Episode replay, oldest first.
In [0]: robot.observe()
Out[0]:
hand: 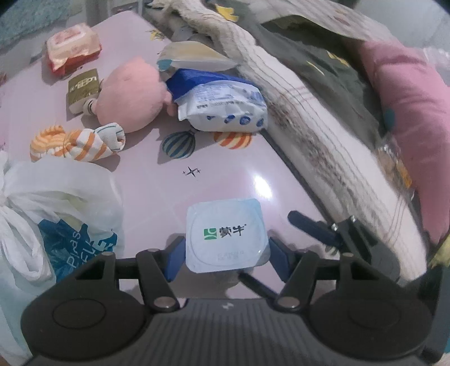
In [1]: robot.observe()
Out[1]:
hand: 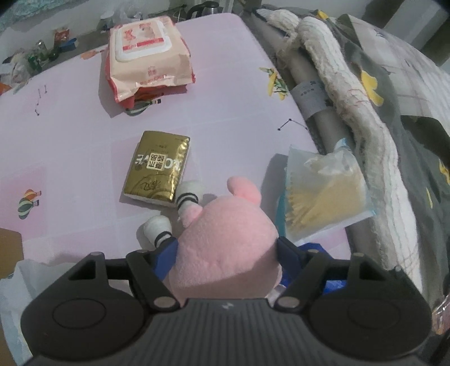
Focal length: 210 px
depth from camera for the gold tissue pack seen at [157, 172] 18.9 cm
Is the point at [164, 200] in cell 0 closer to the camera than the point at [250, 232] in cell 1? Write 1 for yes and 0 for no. 0
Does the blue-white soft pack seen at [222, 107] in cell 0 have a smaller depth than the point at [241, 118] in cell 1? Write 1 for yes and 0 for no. 1
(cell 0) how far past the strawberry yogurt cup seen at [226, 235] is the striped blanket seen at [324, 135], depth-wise 11.4 cm
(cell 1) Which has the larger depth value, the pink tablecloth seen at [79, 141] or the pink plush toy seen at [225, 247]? the pink tablecloth
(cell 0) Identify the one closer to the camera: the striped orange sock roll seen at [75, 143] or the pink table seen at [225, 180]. the striped orange sock roll
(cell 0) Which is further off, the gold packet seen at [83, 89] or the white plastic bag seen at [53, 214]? the gold packet
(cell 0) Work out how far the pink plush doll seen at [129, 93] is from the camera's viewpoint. 19.1 cm
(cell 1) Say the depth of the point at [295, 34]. 25.9 cm
